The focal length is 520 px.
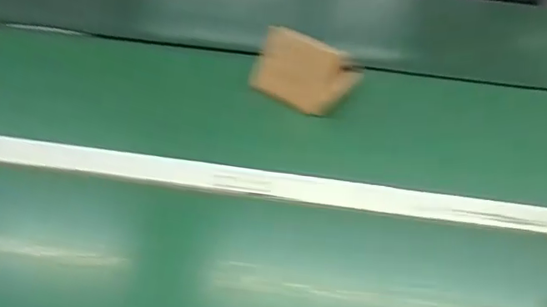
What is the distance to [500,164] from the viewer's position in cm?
63.8

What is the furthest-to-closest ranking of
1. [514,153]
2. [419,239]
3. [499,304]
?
[419,239]
[499,304]
[514,153]

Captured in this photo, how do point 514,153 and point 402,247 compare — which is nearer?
point 514,153

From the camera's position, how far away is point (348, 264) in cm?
89.8

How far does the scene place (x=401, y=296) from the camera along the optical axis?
2.747ft

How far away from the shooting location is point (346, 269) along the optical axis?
898 millimetres

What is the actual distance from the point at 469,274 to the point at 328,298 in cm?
22.3

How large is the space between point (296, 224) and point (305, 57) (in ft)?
1.201

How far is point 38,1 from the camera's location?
1.348 meters

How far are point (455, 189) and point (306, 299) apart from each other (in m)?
0.320

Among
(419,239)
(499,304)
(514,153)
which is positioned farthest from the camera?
(419,239)

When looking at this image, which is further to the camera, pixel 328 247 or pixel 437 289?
pixel 328 247

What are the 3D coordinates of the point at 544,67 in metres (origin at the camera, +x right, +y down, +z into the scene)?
(0.415, -0.132, 0.800)

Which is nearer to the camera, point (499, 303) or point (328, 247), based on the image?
point (499, 303)

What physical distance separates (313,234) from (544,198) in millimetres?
412

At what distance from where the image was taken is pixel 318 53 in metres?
0.652

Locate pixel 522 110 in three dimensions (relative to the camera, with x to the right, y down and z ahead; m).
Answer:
(0.290, -0.050, 0.607)

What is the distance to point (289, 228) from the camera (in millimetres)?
926

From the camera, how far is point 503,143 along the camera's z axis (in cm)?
63.2

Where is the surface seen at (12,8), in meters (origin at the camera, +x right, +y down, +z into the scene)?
(-0.651, -0.360, 1.298)

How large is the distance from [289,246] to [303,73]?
0.372 meters

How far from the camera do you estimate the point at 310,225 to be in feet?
3.027

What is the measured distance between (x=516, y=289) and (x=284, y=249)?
374 mm
